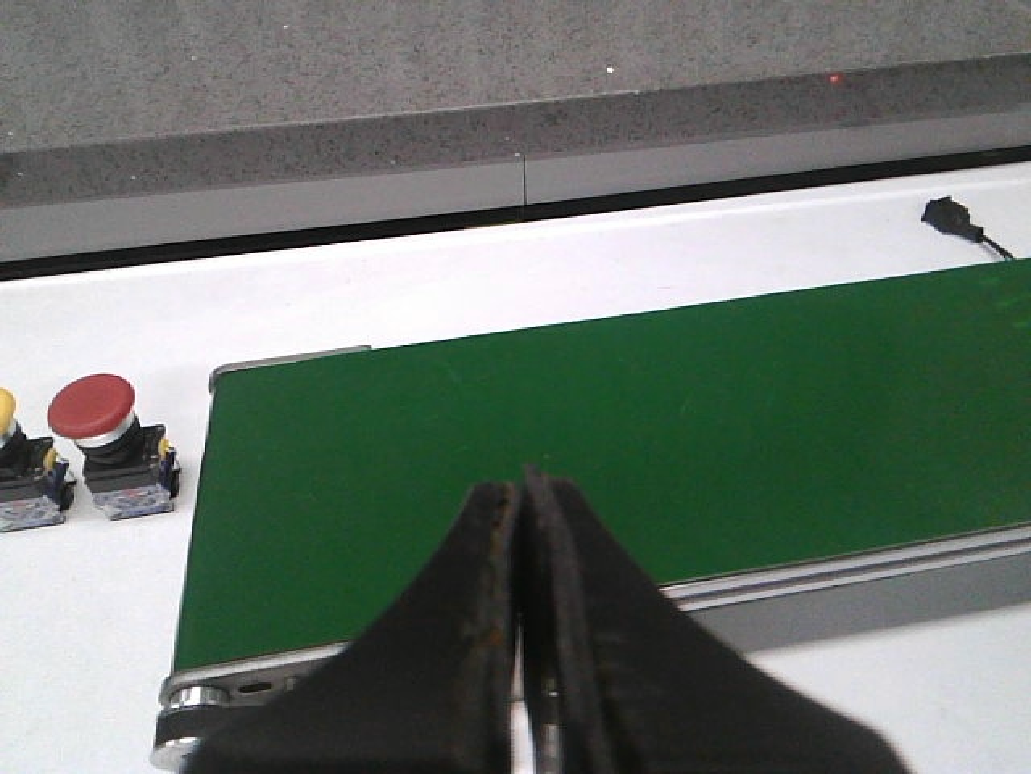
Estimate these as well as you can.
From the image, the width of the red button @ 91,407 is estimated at 0.038 meters.
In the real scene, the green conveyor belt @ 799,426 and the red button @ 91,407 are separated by 0.324 meters, point to point.
